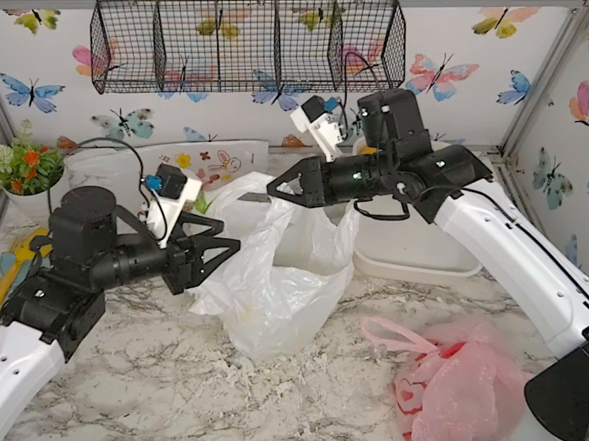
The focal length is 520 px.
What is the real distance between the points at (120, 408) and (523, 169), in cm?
103.8
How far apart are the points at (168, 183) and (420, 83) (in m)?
0.777
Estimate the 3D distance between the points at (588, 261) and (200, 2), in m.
0.911
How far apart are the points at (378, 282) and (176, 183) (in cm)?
57.4
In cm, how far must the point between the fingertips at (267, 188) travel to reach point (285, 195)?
3.8
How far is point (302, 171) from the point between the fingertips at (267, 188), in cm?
6.8
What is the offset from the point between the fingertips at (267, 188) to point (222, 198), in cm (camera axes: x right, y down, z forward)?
-6.5, 1.4, 2.7
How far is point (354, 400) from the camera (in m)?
0.869
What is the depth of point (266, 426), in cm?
84.0
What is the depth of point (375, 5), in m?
0.949
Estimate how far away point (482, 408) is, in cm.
71.2
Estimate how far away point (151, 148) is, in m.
1.171
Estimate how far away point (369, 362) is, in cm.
91.0
